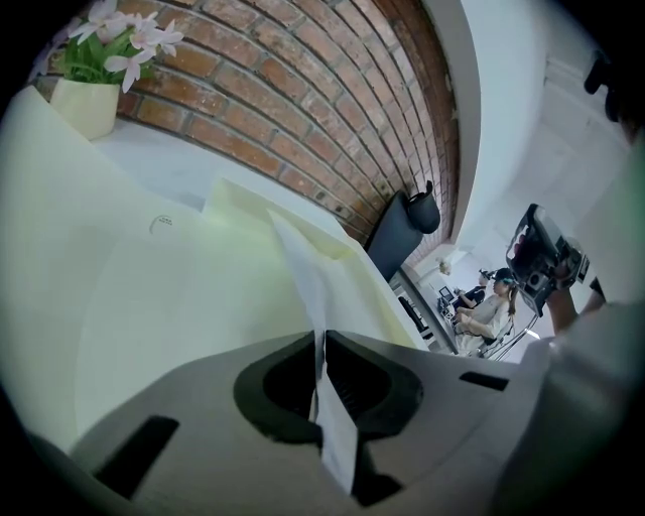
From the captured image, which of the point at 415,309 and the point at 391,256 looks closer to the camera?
the point at 391,256

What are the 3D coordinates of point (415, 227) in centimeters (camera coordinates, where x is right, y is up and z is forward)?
(49.7, 15.6, 72.8)

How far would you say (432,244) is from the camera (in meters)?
1.560

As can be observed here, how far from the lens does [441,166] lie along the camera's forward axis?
0.610 metres

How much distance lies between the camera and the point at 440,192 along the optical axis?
0.801 m

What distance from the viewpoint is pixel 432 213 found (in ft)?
2.149

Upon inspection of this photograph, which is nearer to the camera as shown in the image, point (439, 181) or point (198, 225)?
point (198, 225)

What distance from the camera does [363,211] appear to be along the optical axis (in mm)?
639

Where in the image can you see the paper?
(299, 271)

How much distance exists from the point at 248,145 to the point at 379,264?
2.275ft

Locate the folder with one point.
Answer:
[151,293]

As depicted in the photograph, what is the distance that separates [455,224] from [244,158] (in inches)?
71.24

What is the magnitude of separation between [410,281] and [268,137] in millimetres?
1049

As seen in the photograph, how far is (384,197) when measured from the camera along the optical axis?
62.4 cm

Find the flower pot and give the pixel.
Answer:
(87, 102)

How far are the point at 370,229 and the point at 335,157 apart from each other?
1.499ft

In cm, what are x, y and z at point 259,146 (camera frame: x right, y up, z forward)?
(-14.7, 25.8, 29.5)

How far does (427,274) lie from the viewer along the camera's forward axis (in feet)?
3.476

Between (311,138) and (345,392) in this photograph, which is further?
(311,138)

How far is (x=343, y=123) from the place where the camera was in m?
0.324
